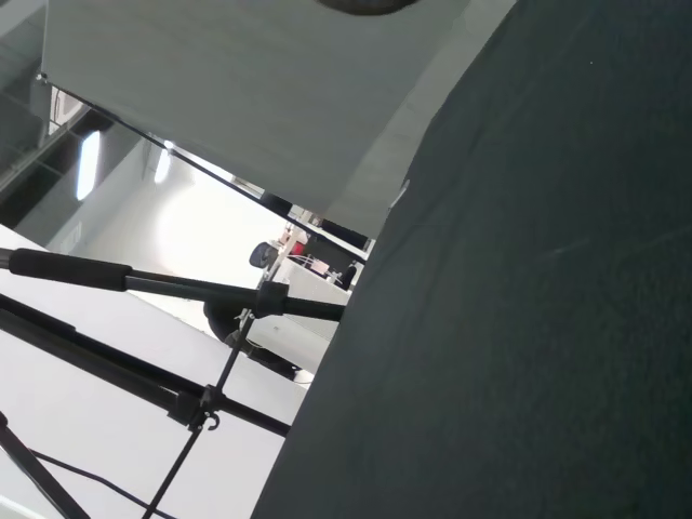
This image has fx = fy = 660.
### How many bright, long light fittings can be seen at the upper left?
Two

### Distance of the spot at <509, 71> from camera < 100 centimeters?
yes

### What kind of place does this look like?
An indoor office or workspace

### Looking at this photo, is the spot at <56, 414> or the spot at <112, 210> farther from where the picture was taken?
the spot at <112, 210>

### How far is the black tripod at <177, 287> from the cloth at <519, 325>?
56.9 centimeters

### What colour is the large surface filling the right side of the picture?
It is a dark greenish grey.

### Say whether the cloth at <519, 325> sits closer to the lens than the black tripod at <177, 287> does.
yes

